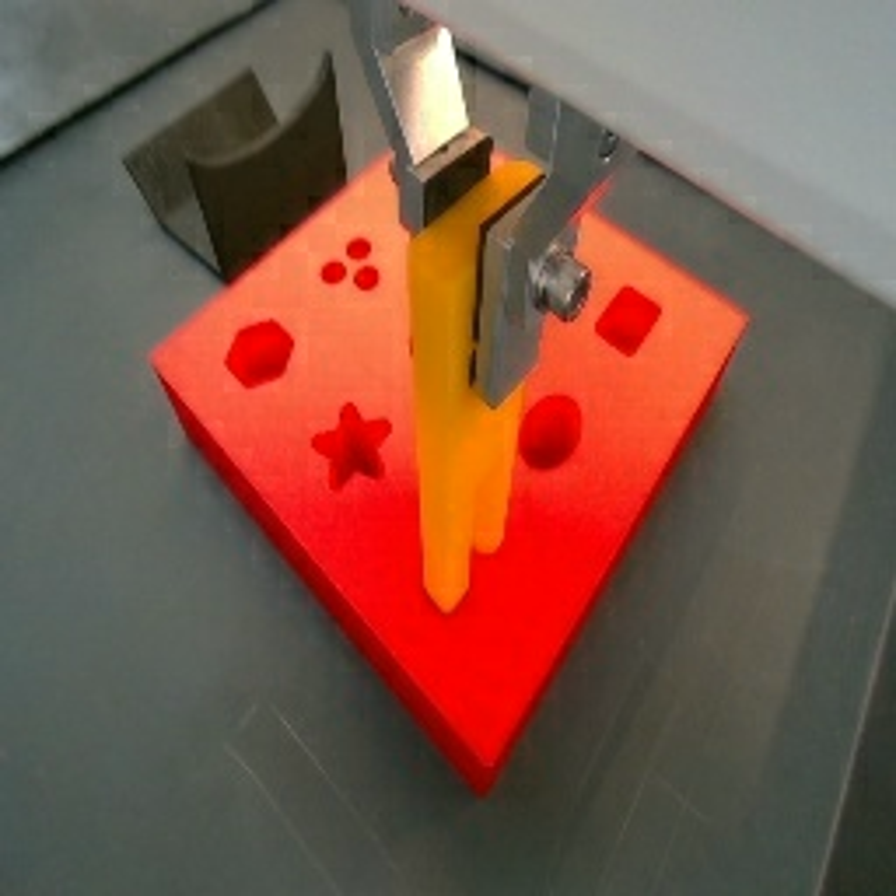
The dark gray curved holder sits 34.4 cm from the camera.
